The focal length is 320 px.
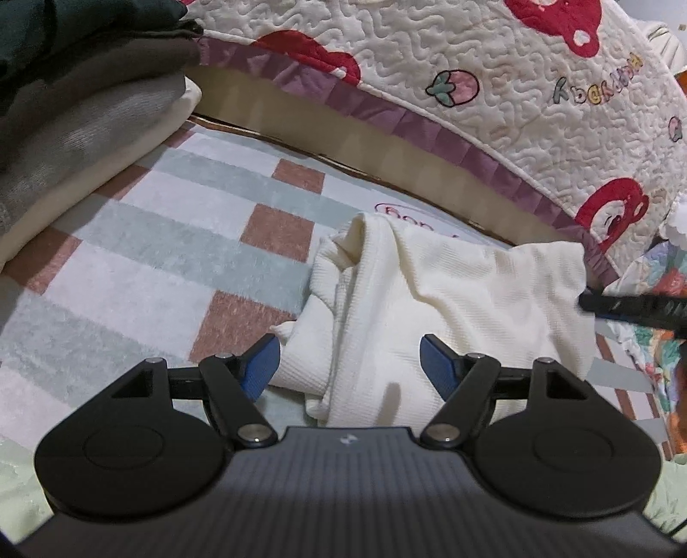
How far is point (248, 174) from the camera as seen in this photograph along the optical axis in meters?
0.379

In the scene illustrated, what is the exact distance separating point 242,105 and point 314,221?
0.845 ft

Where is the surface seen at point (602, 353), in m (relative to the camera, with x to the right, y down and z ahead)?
(0.481, 0.166, 0.442)

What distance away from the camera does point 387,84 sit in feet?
1.354

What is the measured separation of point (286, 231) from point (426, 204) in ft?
0.947

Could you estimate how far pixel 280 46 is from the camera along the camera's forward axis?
1.205 feet

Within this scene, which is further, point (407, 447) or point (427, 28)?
point (427, 28)

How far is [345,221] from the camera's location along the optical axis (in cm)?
38.9

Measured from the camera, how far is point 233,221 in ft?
1.011

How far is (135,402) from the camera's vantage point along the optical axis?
61 millimetres

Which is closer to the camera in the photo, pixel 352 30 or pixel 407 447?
pixel 407 447

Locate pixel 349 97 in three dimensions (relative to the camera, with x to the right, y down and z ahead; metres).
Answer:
(0.004, -0.247, 0.422)

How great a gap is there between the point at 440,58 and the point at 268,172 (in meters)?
0.298

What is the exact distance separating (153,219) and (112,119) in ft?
0.351

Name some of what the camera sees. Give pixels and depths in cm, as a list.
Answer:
- quilted bed cover [494,99]: 40.6 cm
- checked rug [142,258]: 23.0 cm

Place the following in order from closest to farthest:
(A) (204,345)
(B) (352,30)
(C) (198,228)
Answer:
(A) (204,345) < (C) (198,228) < (B) (352,30)

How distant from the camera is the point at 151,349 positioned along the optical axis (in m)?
0.184

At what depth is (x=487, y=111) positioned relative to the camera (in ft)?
1.379
